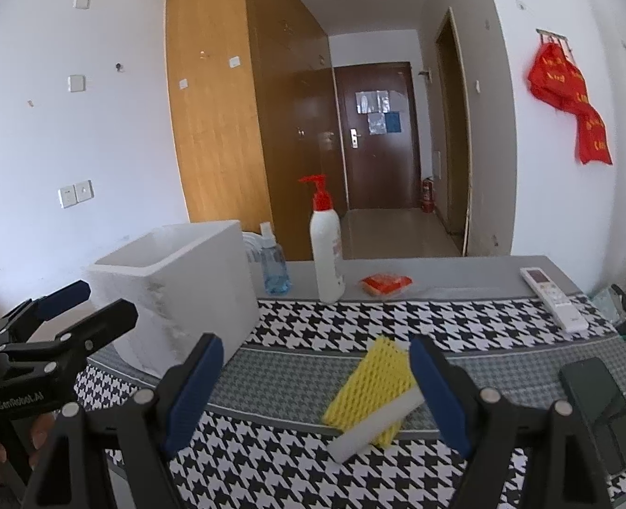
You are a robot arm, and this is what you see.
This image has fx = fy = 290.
distance the white foam strip @ <376, 426> and the white pump bottle @ <327, 247>
Answer in cm.
26.3
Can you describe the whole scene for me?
A table with a patterned cloth stands in a room with pale walls, and two dark gripper arms reach in from the near side. On the table are a white box, bottles, a red packet, a yellow cloth, a white remote and a dark phone-like object. Behind it are wooden cabinets and a hallway leading to a brown door.
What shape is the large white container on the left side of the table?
It is a box shape with an open top.
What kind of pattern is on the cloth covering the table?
Black and white houndstooth
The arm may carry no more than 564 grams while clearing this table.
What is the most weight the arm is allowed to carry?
564 grams
Estimate the distance between the camera and the blue spray bottle @ <275, 268>. Answer in cm.
49.0
Which is further off, the houndstooth table cloth @ <297, 480> or the white remote @ <553, 298>?
white remote
what depth is the white foam strip @ <376, 426> at
Answer in cm.
21.3
